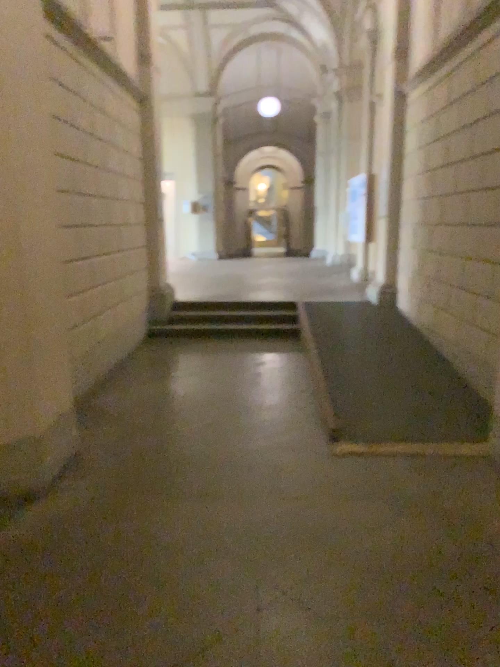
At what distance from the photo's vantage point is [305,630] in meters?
2.03

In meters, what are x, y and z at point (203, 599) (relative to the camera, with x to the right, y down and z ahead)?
(-0.19, 1.11, 2.21)

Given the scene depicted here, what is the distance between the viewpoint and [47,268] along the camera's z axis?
3279 mm

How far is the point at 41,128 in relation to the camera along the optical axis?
3.36 meters

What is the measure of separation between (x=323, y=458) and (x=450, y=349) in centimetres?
202

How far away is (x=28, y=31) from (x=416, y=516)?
3319 millimetres

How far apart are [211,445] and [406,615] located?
6.17 feet

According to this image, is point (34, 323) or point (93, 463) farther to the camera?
point (93, 463)

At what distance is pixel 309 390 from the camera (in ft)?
15.9

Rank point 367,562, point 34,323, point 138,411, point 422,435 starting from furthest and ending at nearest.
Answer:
point 138,411, point 422,435, point 34,323, point 367,562

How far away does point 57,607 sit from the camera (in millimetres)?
2158

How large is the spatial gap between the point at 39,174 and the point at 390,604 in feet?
9.65

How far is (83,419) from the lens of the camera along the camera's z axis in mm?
4254

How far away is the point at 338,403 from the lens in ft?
14.4

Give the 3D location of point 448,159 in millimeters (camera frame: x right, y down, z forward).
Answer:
(1786, -1501, 4891)

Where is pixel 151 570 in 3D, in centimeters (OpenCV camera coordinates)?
(-43, 107, 239)

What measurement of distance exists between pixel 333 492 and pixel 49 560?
1.52 metres

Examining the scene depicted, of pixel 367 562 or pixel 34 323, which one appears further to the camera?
pixel 34 323

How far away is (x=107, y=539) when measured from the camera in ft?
8.63

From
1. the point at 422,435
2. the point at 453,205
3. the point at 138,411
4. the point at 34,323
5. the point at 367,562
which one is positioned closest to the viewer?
the point at 367,562

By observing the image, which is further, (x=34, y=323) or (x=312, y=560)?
(x=34, y=323)

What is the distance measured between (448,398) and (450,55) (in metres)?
3.04

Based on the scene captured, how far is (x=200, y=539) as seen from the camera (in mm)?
2637
